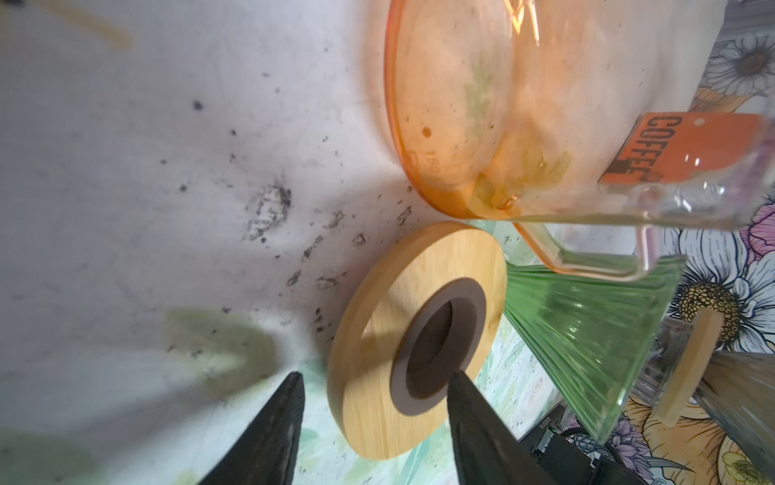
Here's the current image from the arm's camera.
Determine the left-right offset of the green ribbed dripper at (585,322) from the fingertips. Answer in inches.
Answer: right by 3.7in
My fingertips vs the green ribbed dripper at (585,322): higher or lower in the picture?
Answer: lower
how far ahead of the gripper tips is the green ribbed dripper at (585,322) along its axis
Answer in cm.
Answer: 3.0cm
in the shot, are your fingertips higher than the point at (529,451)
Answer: yes
